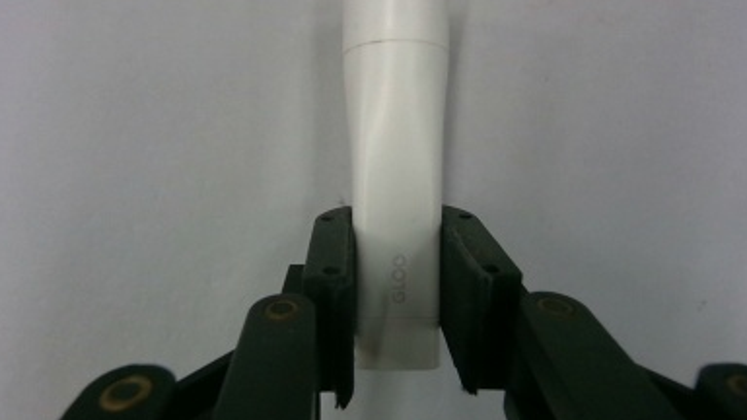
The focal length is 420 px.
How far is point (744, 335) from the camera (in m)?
0.11
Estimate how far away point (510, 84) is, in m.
0.11
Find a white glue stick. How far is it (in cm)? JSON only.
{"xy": [397, 174], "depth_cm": 7.8}
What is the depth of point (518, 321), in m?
0.06
